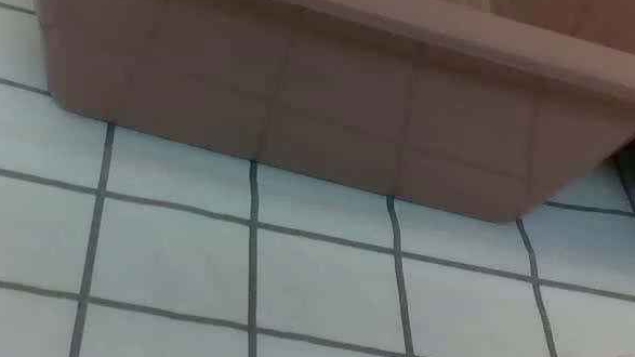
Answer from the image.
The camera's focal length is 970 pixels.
- measured depth of pixel (133, 311) (meters): 0.26
- pixel of the box: (351, 78)
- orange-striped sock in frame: No.
